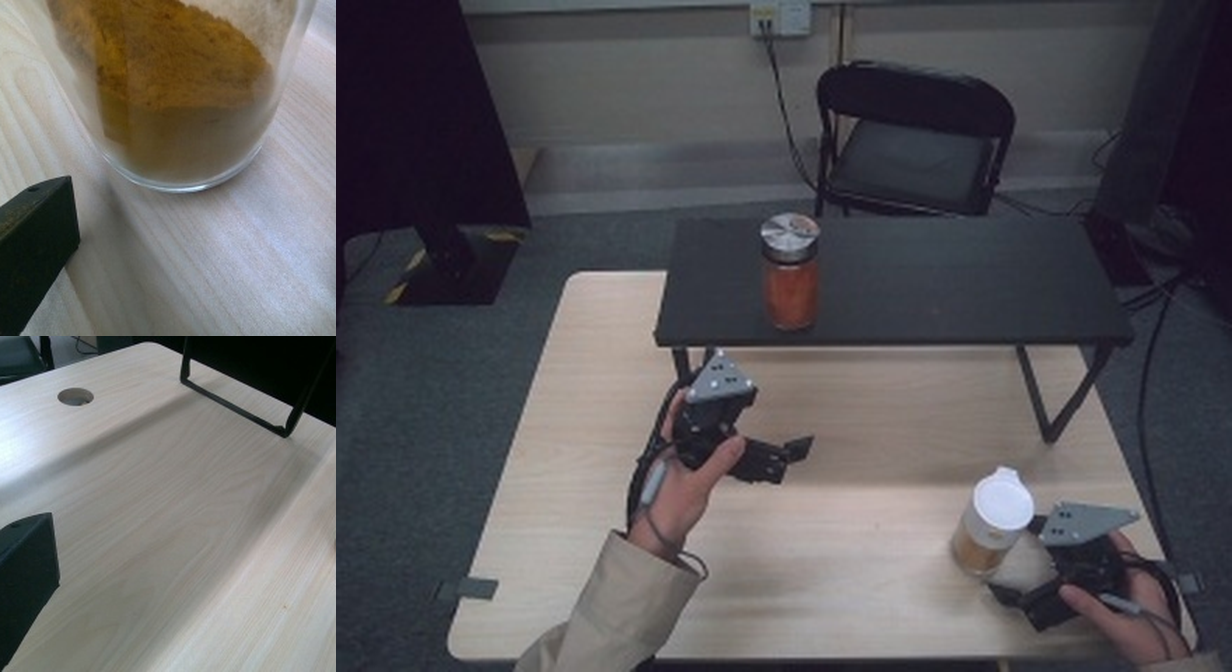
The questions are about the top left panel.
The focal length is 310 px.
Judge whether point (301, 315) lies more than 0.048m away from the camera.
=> yes
